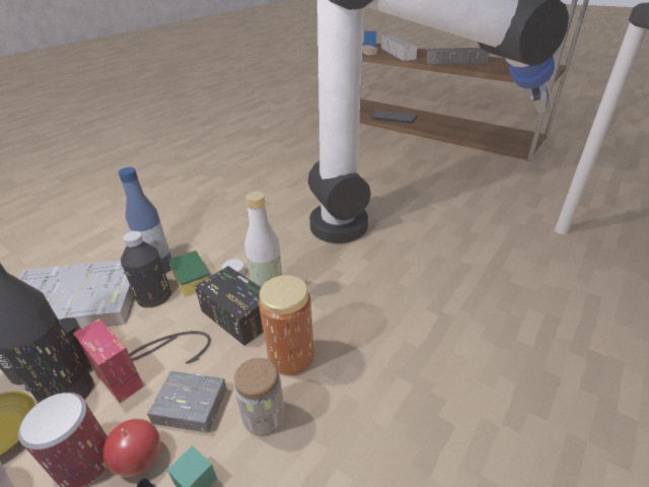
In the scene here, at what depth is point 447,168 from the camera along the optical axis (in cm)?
124.3

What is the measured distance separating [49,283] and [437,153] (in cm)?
109.0

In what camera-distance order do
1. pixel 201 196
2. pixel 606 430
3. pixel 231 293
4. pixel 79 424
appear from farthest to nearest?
1. pixel 201 196
2. pixel 231 293
3. pixel 606 430
4. pixel 79 424

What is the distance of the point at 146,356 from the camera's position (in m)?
0.718

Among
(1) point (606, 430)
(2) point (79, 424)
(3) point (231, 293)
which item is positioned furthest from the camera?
(3) point (231, 293)

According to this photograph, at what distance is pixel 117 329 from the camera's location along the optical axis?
77.0cm

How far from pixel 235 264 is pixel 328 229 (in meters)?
0.218

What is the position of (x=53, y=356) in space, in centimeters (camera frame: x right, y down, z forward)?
(-37.7, 15.7, 58.5)

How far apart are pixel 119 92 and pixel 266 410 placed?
6.152 ft

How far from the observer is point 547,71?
868 mm

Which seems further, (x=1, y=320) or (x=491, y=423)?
(x=491, y=423)

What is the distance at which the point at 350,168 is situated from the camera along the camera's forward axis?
88.6cm

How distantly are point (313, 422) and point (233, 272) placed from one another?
31.1 centimetres

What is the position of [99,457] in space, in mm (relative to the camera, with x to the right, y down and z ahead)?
(-293, 278, 548)

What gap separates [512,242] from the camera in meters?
0.945

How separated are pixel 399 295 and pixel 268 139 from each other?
858mm

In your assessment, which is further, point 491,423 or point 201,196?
point 201,196

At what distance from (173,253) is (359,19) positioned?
0.614 meters

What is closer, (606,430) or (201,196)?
(606,430)

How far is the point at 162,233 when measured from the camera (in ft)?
2.811

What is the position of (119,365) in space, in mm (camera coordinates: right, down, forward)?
(-301, 179, 617)

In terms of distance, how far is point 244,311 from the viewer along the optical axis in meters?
0.704

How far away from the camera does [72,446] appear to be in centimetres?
50.4
